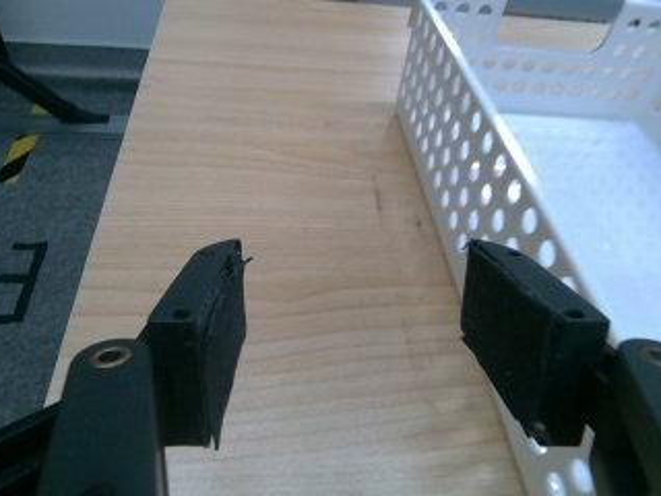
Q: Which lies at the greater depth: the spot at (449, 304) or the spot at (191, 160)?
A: spot at (191, 160)
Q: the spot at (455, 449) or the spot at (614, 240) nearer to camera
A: spot at (455, 449)
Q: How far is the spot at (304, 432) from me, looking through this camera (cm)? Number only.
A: 17.2
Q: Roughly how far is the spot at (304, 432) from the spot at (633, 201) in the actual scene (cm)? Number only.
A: 25.6
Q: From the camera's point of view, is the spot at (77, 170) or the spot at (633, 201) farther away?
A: spot at (77, 170)
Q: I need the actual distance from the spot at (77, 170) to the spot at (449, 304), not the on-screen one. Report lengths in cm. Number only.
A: 106.1
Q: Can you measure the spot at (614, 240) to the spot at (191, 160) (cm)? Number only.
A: 25.2
